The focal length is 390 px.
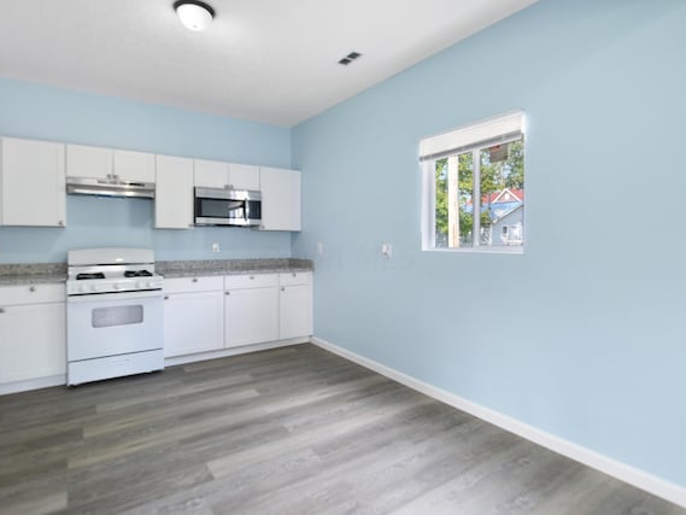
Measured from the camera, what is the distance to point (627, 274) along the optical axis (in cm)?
204

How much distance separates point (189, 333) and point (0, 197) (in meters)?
1.96

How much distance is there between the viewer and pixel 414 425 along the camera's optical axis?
8.74 feet

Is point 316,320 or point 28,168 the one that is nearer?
point 28,168

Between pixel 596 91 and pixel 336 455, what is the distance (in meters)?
2.51

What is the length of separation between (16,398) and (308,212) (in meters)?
3.23

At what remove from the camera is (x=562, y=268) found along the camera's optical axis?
7.56 ft

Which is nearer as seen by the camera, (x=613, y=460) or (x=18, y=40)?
(x=613, y=460)

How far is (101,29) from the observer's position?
8.86ft

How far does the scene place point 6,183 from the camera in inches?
128

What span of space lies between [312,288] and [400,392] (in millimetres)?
1856

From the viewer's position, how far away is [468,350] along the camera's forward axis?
2869 mm

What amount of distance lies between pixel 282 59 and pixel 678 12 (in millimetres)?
2514

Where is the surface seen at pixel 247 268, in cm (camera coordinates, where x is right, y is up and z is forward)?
(-118, -14, 481)

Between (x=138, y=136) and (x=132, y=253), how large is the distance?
1.25 m

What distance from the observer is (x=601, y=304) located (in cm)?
214

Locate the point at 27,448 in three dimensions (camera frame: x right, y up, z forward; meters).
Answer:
(-1.90, -1.15, 2.32)

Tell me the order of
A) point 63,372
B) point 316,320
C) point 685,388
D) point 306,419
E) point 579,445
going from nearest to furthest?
point 685,388 → point 579,445 → point 306,419 → point 63,372 → point 316,320

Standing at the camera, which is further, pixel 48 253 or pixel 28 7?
pixel 48 253

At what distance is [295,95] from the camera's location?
3.99 m

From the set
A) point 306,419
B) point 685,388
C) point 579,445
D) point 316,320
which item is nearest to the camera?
point 685,388

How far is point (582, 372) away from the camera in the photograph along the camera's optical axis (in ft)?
7.31

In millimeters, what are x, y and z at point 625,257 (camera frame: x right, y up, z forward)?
(1464, 0, 2050)
